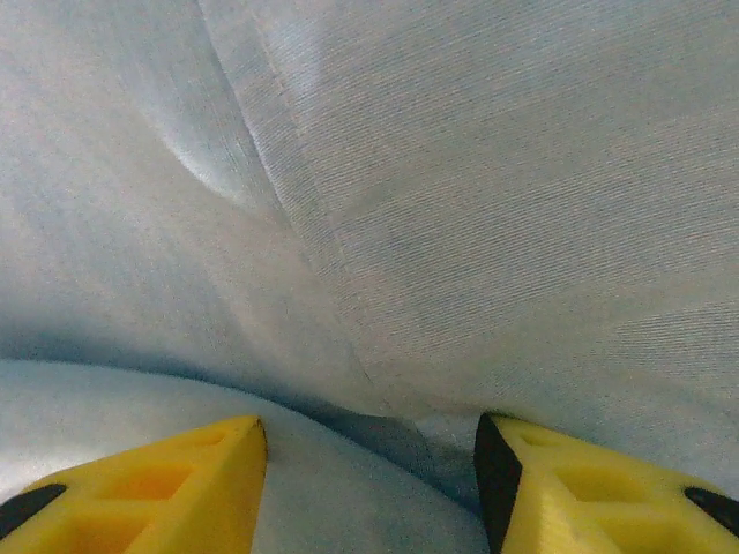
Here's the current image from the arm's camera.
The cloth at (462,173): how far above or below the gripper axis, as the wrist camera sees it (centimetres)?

up 5.2 centimeters

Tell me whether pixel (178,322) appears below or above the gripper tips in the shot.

above

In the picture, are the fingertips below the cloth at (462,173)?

yes

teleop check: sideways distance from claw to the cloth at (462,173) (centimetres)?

right 1.6 centimeters

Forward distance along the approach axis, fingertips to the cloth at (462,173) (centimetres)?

1.5 centimeters

